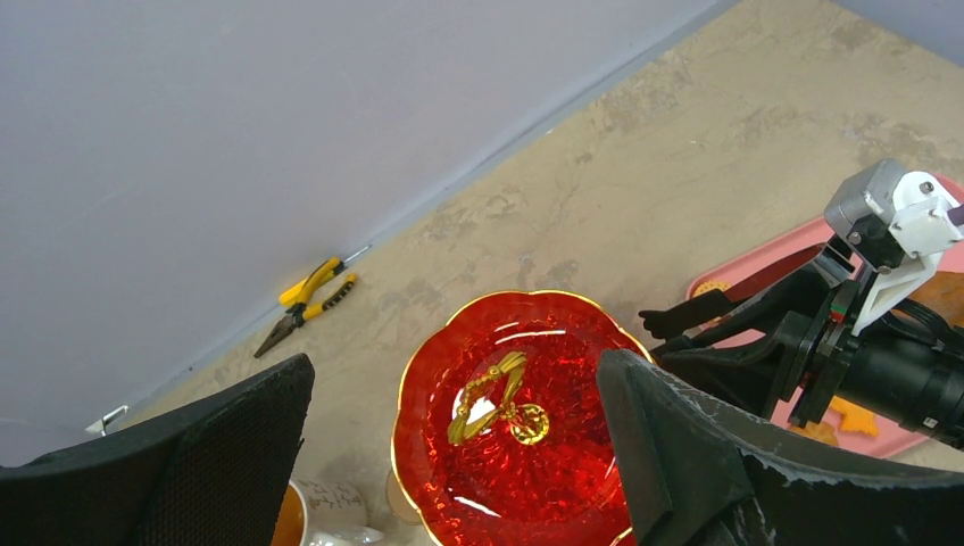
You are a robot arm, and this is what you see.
- Estimate the distance from the camera to the gold handle at (526, 421). Round it. Reply in plain English.
- Around 29 cm.
- From the jaws, how far left or right is the gold handle at (526, 421)? Round it. Reply in plain English.
- Maybe 3 cm to the right.
